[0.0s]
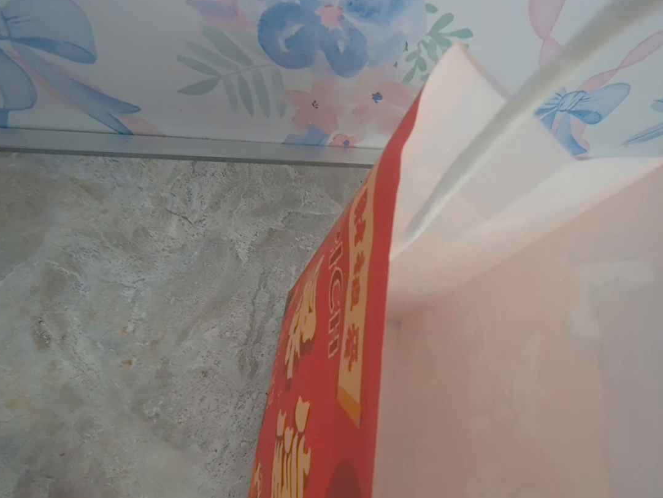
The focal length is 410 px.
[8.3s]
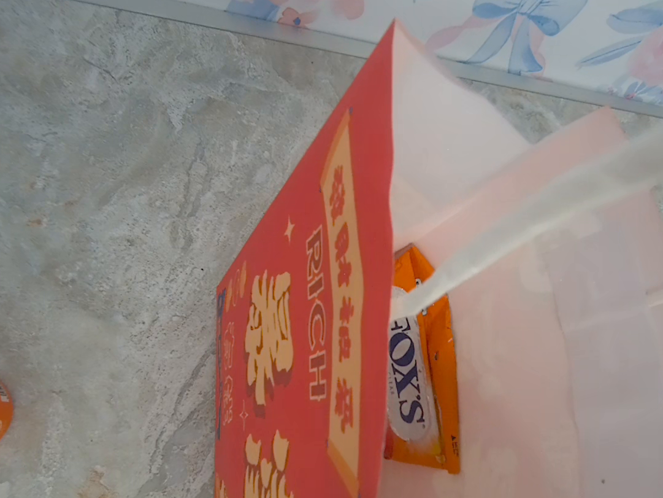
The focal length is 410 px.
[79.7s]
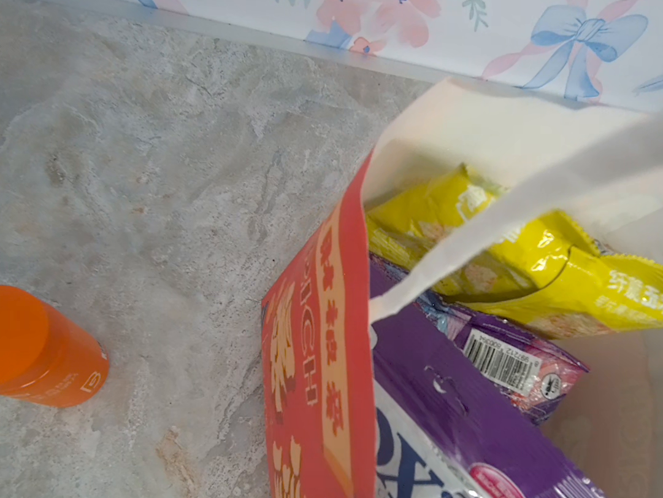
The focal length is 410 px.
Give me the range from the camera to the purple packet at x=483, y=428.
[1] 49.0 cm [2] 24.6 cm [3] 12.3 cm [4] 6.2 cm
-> 3
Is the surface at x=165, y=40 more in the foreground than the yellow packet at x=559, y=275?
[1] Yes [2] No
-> 2
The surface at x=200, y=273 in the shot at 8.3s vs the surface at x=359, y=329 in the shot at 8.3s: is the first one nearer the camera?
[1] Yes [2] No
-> 2
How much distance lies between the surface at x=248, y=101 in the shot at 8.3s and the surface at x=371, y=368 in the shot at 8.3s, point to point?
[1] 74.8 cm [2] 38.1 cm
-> 2
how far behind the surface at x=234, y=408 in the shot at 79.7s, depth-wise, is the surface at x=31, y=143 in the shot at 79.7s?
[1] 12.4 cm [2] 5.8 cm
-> 2
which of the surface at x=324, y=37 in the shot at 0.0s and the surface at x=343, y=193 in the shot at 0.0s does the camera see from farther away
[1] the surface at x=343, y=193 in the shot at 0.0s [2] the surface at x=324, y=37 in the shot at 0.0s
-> 1
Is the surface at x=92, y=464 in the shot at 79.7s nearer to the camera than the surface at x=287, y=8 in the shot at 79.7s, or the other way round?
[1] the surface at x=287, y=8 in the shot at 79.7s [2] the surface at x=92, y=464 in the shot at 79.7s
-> 2
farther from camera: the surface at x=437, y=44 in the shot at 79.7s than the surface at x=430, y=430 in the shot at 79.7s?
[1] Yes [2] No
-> 1
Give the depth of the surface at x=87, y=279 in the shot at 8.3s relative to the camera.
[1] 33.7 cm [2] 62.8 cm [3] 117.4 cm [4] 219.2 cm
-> 1
